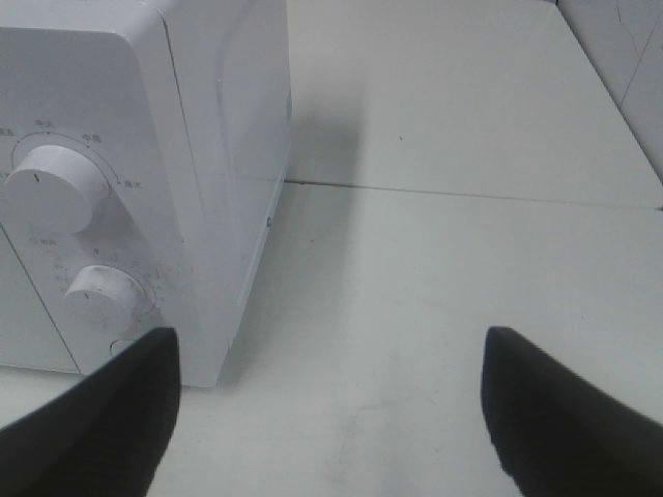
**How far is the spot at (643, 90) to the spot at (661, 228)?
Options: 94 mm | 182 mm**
182 mm

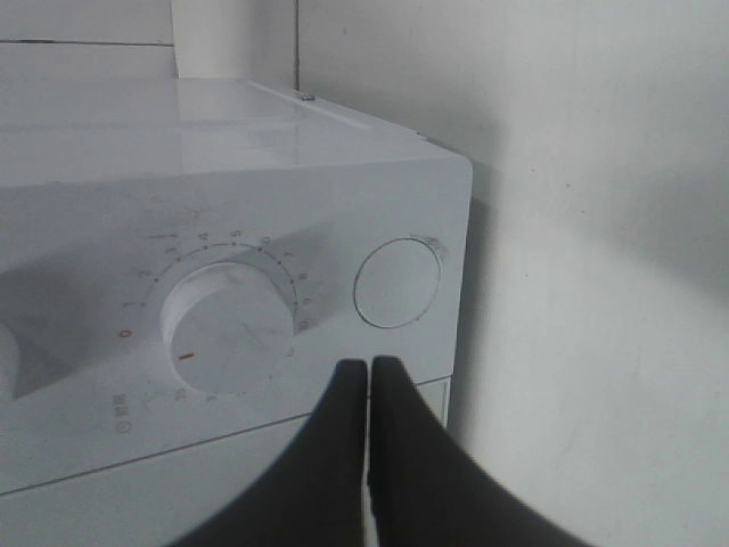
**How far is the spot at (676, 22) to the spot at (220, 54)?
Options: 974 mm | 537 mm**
537 mm

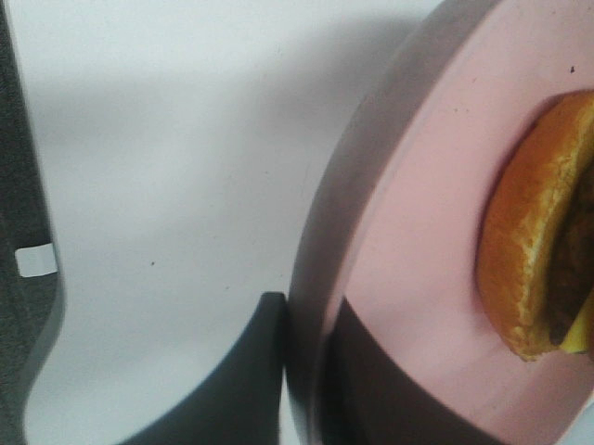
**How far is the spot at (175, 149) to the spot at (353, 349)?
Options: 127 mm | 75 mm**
127 mm

